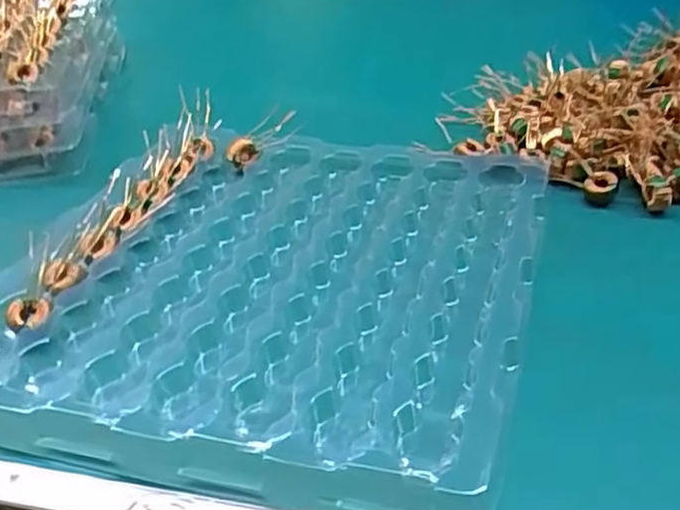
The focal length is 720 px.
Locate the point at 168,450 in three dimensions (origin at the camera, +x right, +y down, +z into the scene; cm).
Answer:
(-7.4, 8.5, 31.4)

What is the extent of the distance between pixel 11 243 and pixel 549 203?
12.89 inches

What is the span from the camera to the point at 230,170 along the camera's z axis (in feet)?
1.704

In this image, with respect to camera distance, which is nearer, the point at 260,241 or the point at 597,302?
the point at 597,302

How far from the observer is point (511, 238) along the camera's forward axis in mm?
411

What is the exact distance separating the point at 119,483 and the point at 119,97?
430mm

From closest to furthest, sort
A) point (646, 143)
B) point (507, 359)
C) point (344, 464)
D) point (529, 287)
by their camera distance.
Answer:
point (344, 464) < point (507, 359) < point (529, 287) < point (646, 143)

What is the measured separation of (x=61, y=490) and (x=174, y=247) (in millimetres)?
180

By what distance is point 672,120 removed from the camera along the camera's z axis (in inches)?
19.35

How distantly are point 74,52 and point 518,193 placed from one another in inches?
14.67

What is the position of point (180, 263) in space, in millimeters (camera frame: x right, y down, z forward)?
(-92, 5, 424)

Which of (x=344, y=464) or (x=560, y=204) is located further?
(x=560, y=204)

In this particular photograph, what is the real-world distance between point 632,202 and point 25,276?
0.369m

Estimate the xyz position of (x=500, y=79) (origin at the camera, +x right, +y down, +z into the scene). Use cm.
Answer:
(13.1, -14.3, 57.8)

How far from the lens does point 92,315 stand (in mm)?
396

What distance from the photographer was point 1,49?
57.9 cm

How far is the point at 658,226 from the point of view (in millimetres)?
435

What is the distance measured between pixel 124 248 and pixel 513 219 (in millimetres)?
234

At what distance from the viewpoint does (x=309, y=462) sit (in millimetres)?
300

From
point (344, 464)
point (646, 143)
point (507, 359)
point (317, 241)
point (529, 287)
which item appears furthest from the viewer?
point (646, 143)

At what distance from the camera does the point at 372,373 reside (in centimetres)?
34.7

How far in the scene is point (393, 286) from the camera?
398 mm

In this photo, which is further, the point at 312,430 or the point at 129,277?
the point at 129,277
